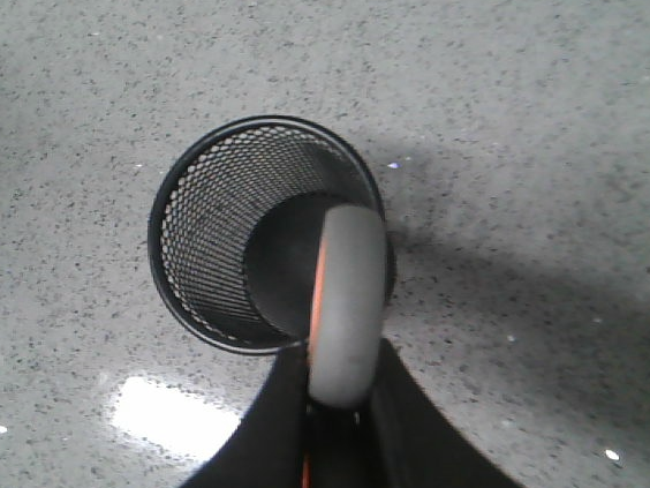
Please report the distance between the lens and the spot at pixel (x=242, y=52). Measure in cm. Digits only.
33.1
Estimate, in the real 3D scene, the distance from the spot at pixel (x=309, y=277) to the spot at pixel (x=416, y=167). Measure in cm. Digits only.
8.1
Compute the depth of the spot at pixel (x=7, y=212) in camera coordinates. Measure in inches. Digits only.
13.4
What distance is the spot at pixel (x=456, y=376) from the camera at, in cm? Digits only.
27.1
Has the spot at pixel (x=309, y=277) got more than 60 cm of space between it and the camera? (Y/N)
N
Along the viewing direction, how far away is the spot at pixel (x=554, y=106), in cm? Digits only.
28.7
